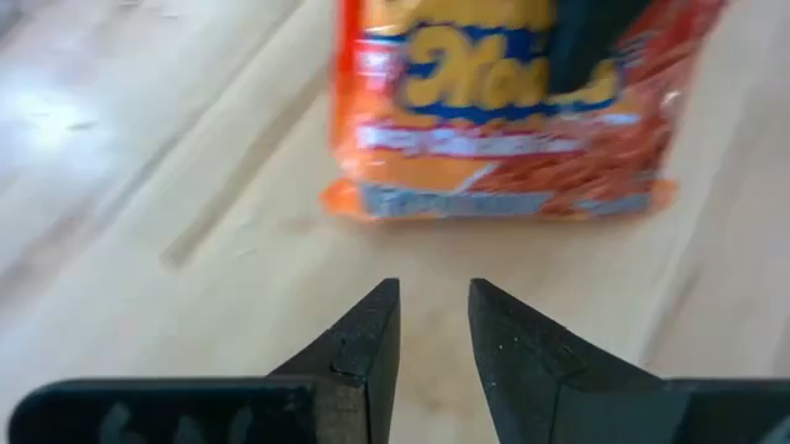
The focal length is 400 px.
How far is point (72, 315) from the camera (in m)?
0.16
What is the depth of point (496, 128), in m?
0.13
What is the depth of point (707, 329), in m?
0.16
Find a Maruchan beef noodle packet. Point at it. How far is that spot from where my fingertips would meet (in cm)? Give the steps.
Where the fingertips would meet: at (435, 295), depth ≈ 11.0 cm
Maruchan beef noodle packet: at (475, 135), depth ≈ 13.0 cm
Forward = object depth - fingertip depth = 13.0 - 11.0 = 2.0 cm
Right of the fingertips ≈ 1.5 cm
Down from the fingertips ≈ -4.9 cm
Total distance = √(forward² + right² + down²) = √(2.0² + 1.5² + (-4.9)²) = 5.5 cm
